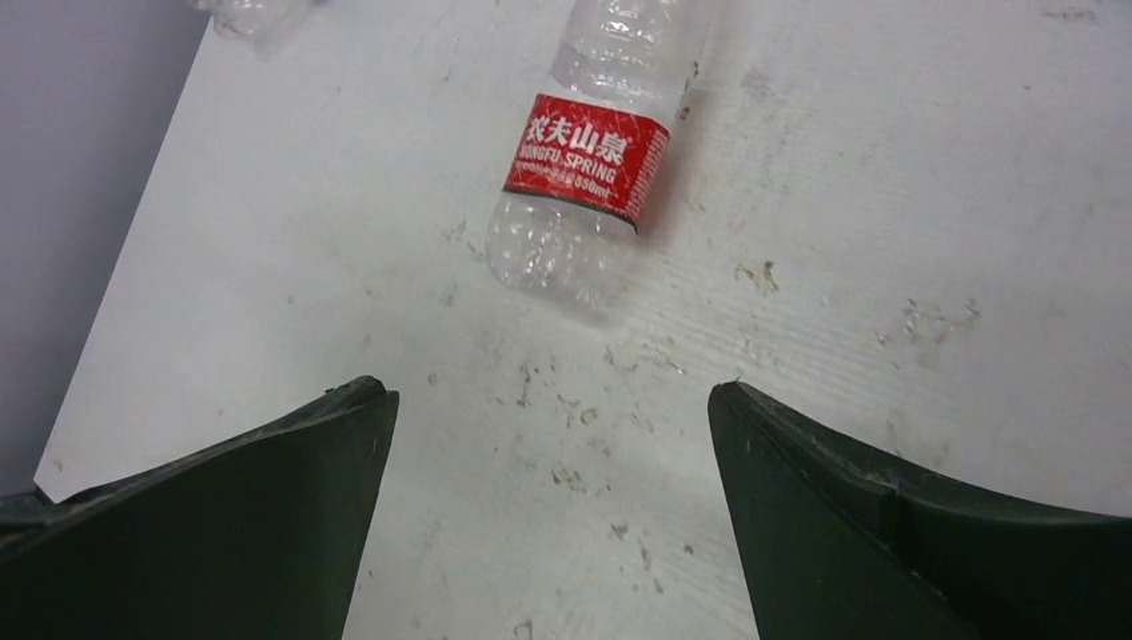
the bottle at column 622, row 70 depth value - 28 cm.
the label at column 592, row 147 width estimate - 4 cm.
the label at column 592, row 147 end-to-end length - 6 cm.
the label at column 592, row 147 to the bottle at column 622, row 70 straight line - 5 cm.
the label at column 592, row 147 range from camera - 25 cm.
